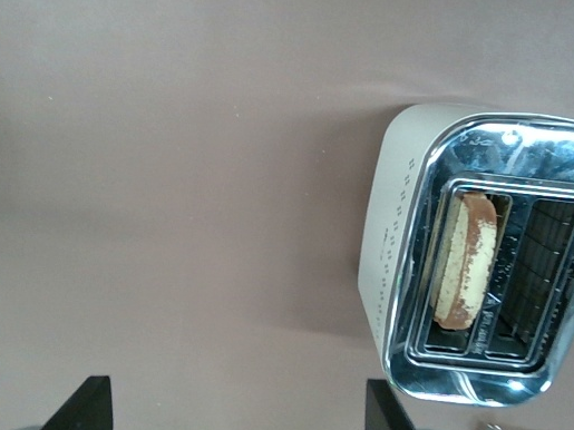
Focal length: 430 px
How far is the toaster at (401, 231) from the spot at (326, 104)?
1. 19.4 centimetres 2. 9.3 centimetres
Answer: 1
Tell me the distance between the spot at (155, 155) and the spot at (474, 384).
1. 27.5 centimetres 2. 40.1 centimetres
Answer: 2
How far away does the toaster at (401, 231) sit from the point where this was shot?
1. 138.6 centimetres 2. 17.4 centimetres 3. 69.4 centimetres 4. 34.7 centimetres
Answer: 4
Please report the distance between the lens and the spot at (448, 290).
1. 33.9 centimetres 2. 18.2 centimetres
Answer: 1
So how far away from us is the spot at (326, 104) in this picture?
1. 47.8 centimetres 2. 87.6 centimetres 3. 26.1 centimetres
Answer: 1
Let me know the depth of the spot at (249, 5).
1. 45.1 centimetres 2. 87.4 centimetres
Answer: 1
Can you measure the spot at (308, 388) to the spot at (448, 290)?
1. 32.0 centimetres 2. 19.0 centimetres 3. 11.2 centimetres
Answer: 1
